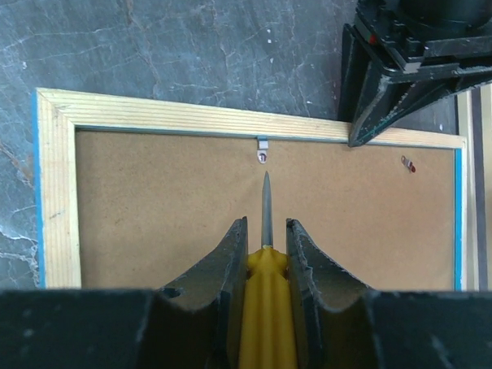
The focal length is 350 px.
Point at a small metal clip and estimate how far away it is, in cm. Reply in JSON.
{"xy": [263, 145], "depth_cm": 23.9}
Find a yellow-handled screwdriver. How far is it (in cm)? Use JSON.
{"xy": [267, 362], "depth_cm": 8.8}
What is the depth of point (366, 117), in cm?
25.1
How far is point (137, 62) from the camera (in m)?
0.20
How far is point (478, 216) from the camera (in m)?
0.44
